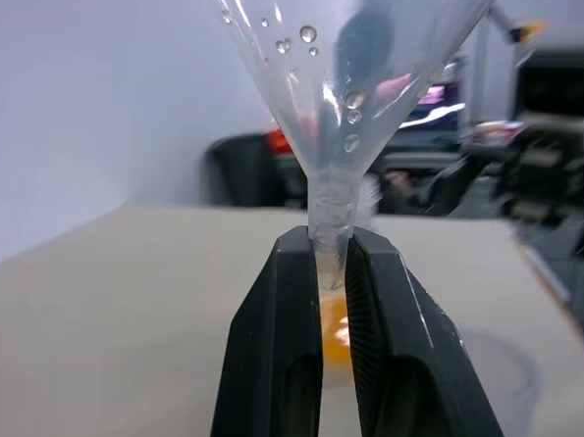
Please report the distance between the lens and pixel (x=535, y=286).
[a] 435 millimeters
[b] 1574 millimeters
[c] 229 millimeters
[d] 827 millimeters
[a]
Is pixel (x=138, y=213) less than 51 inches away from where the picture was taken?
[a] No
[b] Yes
[b]
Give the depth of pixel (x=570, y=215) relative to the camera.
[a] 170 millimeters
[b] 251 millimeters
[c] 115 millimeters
[b]
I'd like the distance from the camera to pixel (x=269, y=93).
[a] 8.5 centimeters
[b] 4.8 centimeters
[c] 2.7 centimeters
[a]
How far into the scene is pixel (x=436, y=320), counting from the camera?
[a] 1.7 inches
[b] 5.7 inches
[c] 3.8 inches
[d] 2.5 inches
[d]
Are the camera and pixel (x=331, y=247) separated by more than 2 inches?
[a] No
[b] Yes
[b]
